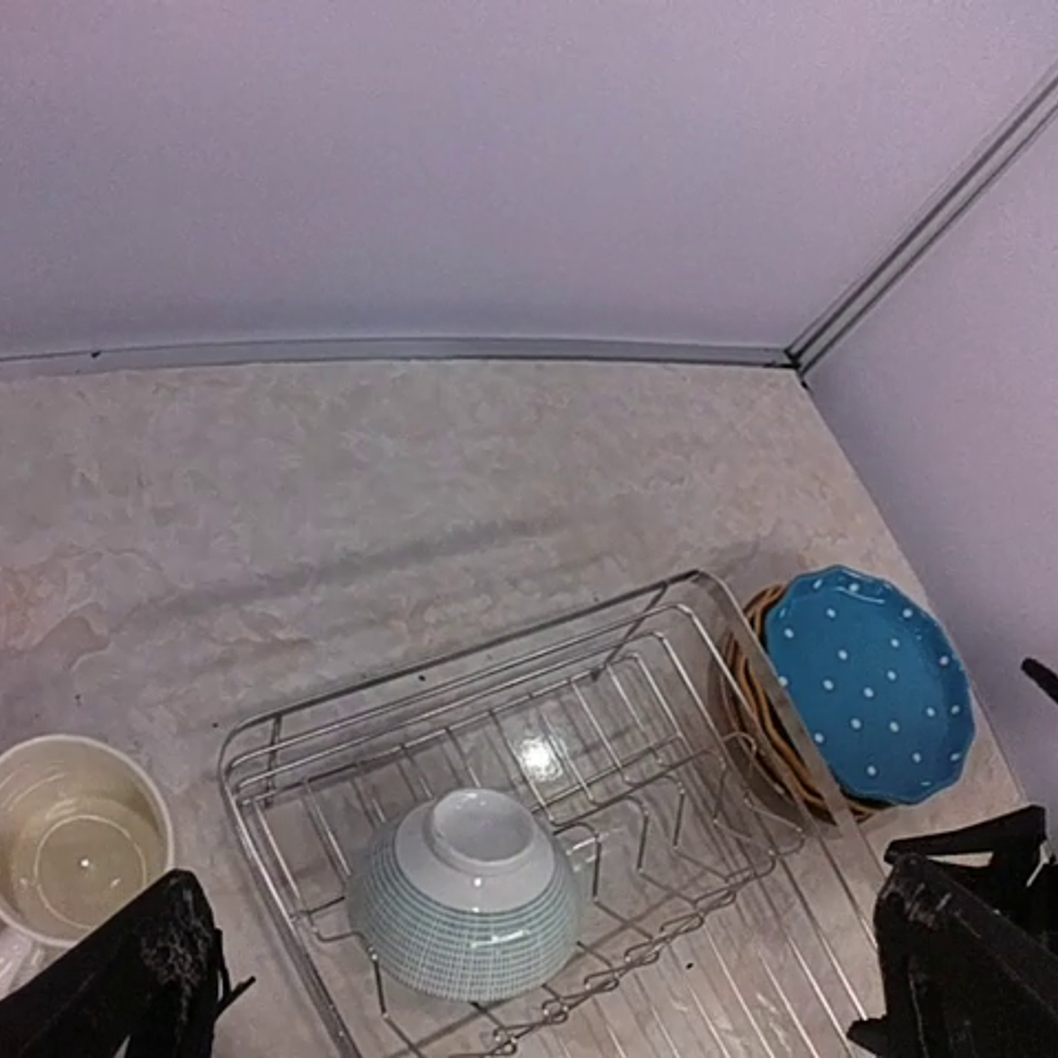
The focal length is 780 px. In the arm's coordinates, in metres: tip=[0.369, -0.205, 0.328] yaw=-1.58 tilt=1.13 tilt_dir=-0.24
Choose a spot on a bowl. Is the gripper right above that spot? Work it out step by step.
Bowl: pixel (466, 893)
Spot straight below the gripper: (257, 976)
Offset right in the picture ≈ 0.070 m
Offset up in the picture ≈ 0.039 m
Picture right, in the arm's axes = (cos(yaw), sin(yaw)) = (cos(-1.58), sin(-1.58)) = (-0.009, -1.000)
Picture up, in the arm's axes = (-sin(yaw), cos(yaw)) = (1.000, -0.009)
Move = offset right * picture right + offset up * picture up = 0.070 * (-0.009, -1.000) + 0.039 * (1.000, -0.009) = (0.038, -0.070) m
New position = tip + move = (0.369, -0.205) + (0.038, -0.070) = (0.407, -0.275) m
Distance to move = sqrt(0.038^2 + (-0.070)^2) = 0.080 m
Lined up (within 0.02 m)? 0.080 >= 0.02, so no
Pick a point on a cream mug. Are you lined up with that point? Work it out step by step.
Cream mug: pixel (69, 827)
Spot straight below the gripper: (257, 976)
Offset right in the picture ≈ -0.105 m
Offset up in the picture ≈ 0.057 m
Picture right, in the arm's axes = (cos(yaw), sin(yaw)) = (cos(-1.58), sin(-1.58)) = (-0.009, -1.000)
Picture up, in the arm's axes = (-sin(yaw), cos(yaw)) = (1.000, -0.009)
Move = offset right * picture right + offset up * picture up = -0.105 * (-0.009, -1.000) + 0.057 * (1.000, -0.009) = (0.058, 0.104) m
New position = tip + move = (0.369, -0.205) + (0.058, 0.104) = (0.427, -0.101) m
Distance to move = sqrt(0.058^2 + 0.104^2) = 0.119 m
Lined up (within 0.02 m)? 0.119 >= 0.02, so no
